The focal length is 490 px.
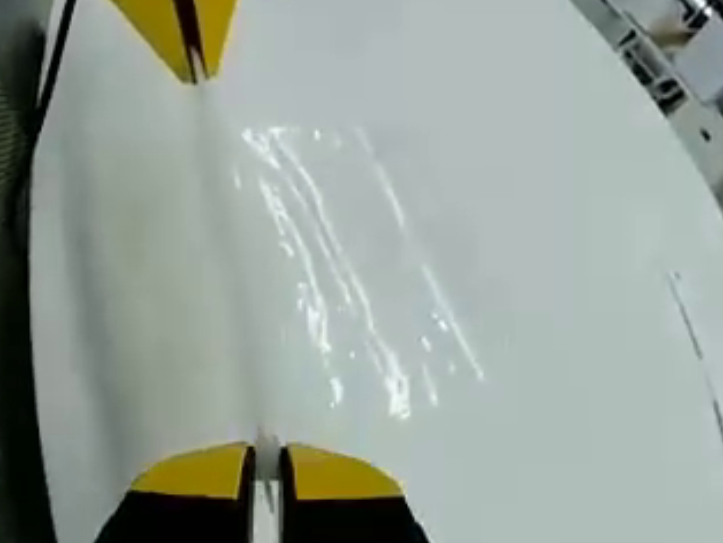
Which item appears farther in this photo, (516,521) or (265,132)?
(265,132)

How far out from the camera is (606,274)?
0.401 meters

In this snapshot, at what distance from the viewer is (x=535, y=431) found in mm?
267

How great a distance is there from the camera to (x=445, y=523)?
0.686 ft

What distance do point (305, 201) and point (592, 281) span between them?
0.862ft

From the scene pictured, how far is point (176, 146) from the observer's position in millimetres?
228

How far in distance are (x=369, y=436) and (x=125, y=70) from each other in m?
0.232

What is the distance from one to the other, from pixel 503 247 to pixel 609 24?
2460 mm

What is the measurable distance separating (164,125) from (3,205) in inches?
3.76

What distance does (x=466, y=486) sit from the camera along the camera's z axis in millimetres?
224

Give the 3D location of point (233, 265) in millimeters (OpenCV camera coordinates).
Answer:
(-57, -2, 215)

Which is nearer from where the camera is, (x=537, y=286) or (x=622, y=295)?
(x=537, y=286)

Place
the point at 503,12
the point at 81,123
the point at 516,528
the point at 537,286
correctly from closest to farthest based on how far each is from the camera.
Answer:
the point at 81,123 < the point at 516,528 < the point at 537,286 < the point at 503,12

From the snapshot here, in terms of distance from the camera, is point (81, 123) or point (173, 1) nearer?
point (173, 1)

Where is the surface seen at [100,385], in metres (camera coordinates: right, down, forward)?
(-0.094, 0.046, 0.159)

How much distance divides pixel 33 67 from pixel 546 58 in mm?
663

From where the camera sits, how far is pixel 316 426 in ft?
0.655

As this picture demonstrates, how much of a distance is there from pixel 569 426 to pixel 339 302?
17.8 cm

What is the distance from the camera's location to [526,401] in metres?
0.273

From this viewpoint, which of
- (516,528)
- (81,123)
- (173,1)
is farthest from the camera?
(516,528)

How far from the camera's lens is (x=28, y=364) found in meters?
0.155

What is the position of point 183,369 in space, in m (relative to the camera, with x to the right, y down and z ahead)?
(-0.069, 0.040, 0.181)

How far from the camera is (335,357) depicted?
22.0cm
